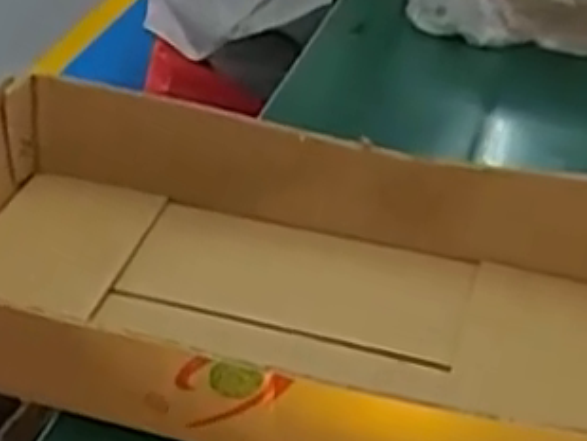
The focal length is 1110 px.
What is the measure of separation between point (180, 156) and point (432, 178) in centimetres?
15.9

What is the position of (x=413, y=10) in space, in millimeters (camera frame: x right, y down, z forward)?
(104, -183, 975)

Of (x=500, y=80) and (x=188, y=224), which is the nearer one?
(x=188, y=224)

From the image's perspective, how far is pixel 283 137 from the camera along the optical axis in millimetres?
682

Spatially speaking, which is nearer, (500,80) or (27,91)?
(27,91)

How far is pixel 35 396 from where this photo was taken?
56.3 centimetres

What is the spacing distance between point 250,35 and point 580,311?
2.660 ft

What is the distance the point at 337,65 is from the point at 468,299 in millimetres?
422

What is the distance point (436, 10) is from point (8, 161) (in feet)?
1.395

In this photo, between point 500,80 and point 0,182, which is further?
point 500,80

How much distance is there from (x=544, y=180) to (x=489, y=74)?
33.9 cm

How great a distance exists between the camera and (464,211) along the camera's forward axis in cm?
67.3

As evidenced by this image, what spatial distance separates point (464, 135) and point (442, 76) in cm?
5.5

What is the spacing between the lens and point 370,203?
69.2 cm

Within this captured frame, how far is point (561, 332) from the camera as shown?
64.9 cm

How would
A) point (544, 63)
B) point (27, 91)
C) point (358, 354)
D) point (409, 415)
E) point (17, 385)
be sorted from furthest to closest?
1. point (544, 63)
2. point (27, 91)
3. point (358, 354)
4. point (17, 385)
5. point (409, 415)

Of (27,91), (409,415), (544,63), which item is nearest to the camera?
(409,415)

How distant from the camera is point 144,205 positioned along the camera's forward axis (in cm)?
72.3

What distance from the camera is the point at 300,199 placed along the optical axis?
0.702 m

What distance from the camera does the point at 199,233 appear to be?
0.714 m

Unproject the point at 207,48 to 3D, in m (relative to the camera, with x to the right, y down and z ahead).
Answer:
(-0.108, -0.216, 1.386)

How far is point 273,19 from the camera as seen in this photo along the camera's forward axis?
1379 millimetres

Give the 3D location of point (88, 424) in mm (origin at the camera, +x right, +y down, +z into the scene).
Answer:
(-106, 106, 568)
